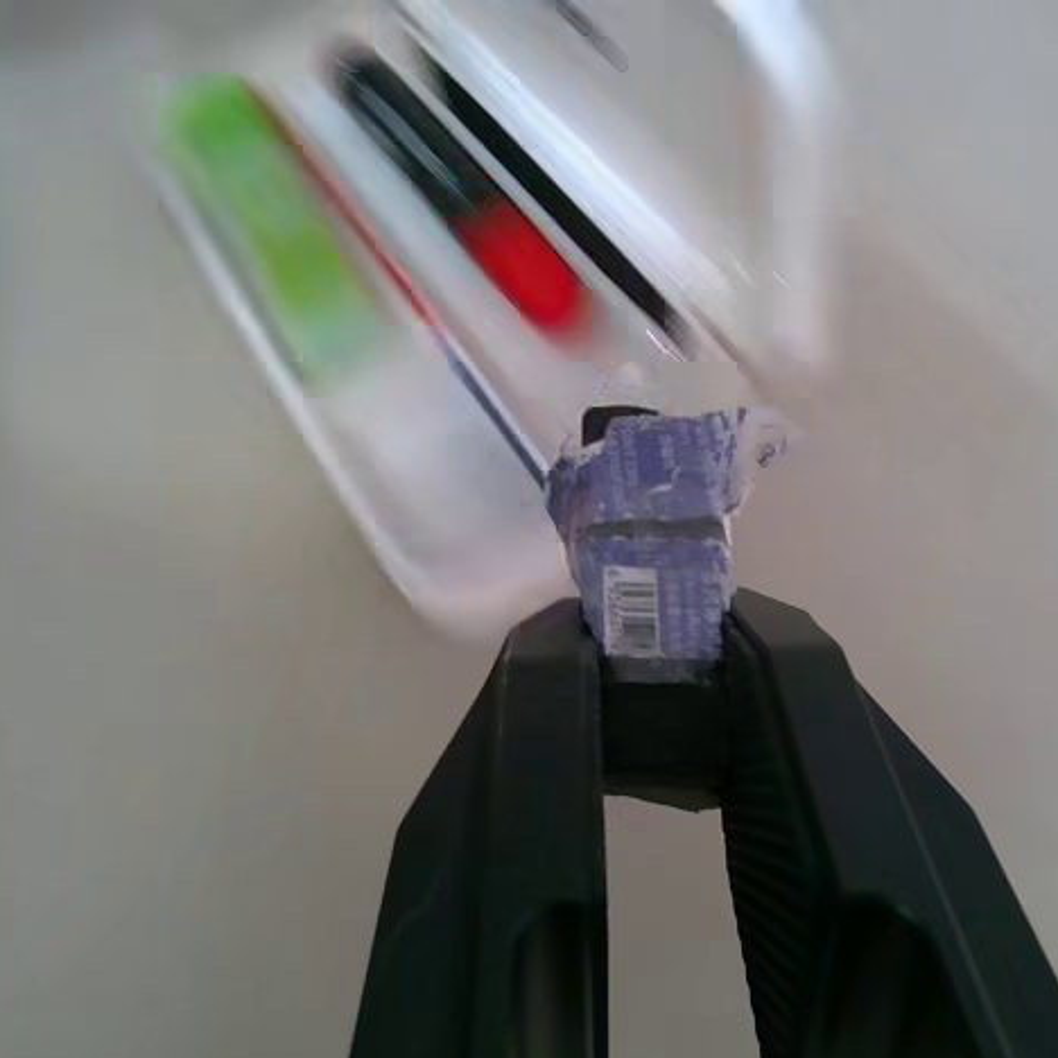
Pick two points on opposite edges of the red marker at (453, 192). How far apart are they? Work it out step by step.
Physical size: about 1.7 cm
Endpoints: (434, 210), (480, 169)
Apparent size = sqrt((480 - 434)^2 + (210 - 169)^2) = 62 px
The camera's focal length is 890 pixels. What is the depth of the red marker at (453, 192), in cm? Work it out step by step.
Distance from the camera = focal length * physical size / apparent size = 890 * 1.7 / 62 = 24.4 cm
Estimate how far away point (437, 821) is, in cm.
6.5
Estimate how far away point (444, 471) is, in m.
0.21
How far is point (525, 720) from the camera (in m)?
0.07
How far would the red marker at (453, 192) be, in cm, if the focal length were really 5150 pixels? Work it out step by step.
Distance from the camera = focal length * physical size / apparent size = 5150 * 1.7 / 62 = 141.2 cm
